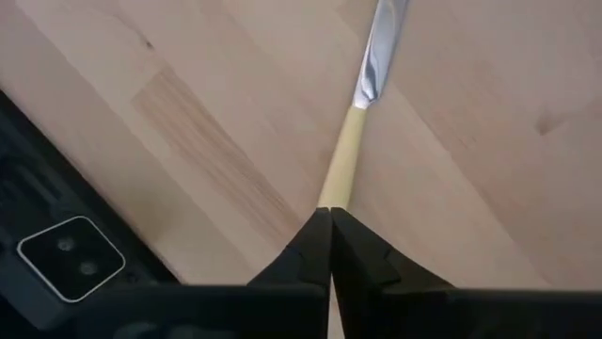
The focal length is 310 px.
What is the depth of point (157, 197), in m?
0.20
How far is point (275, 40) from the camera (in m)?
0.17
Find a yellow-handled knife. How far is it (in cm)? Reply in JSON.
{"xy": [386, 31], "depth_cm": 16.8}
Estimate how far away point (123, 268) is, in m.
0.19
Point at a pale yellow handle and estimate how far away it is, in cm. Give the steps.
Position in the image: (335, 194)
Edge pixels: (333, 155), (356, 162)
Apparent size = √((356 − 333)² + (162 − 155)²) = 24 px
Physical size ≈ 1.4 cm
Distance from the camera = focal length × physical size ÷ apparent size = 310 × 1.4 ÷ 24 = 18.1 cm
